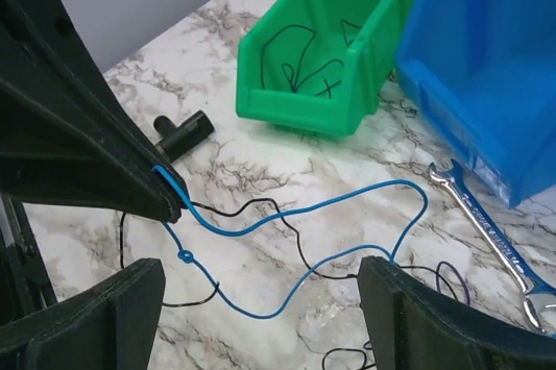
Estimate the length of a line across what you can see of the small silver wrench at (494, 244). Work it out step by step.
True span: about 13.0 cm
Edges: (429, 167), (550, 309)
Span in the image = sqrt((550 - 429)^2 + (309 - 167)^2) = 187 px
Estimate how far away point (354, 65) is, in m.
0.319
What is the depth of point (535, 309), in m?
0.244
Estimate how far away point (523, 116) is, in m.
0.319
